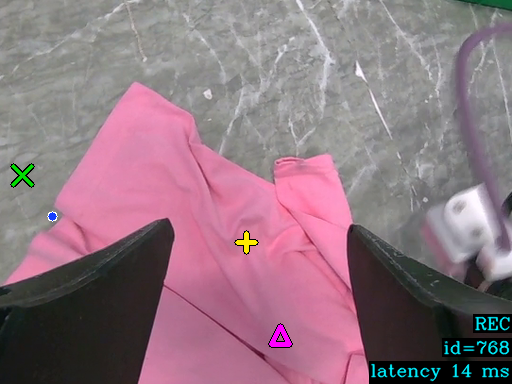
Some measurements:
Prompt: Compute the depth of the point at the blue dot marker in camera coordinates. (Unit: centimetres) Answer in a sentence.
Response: By my estimate, the point at the blue dot marker is 30.8 cm from the camera.

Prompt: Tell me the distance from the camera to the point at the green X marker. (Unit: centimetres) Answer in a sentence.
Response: From the lens, the point at the green X marker is about 30.9 cm away.

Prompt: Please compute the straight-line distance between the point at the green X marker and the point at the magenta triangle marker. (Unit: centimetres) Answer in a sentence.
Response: The actual distance between the point at the green X marker and the point at the magenta triangle marker is close to 25.5 cm.

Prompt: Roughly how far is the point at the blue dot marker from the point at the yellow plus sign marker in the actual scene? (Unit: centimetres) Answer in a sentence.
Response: The actual distance between the point at the blue dot marker and the point at the yellow plus sign marker is close to 16.3 cm.

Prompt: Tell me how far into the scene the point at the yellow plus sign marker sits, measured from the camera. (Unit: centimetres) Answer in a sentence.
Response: The distance from the camera to the point at the yellow plus sign marker is 33.7 cm.

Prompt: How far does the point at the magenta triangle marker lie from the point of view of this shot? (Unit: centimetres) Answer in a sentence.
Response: The picture puts the point at the magenta triangle marker at a depth of 32.6 cm.

